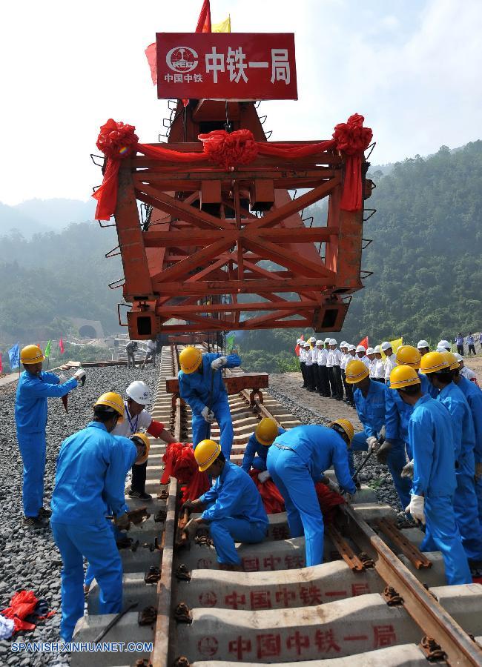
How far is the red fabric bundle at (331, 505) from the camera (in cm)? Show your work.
Edges: (319, 481), (330, 521)
Actual span ≈ 32.6 cm
Apparent span = √((330 − 319)² + (521 − 481)²) = 41 px
Focal length ≈ 500 px
Distance = focal length × actual span / apparent span = 500 × 32.6 / 41 = 397.6 cm
